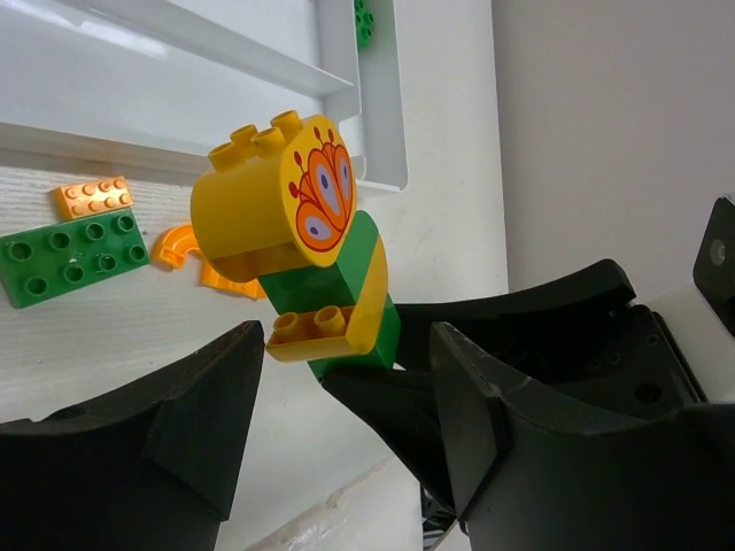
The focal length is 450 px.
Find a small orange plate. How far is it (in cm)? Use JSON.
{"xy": [92, 196], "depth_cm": 21.9}
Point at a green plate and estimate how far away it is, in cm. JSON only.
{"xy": [71, 251], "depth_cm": 20.8}
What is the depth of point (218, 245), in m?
0.13
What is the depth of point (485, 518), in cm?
8.6
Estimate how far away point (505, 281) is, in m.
0.76
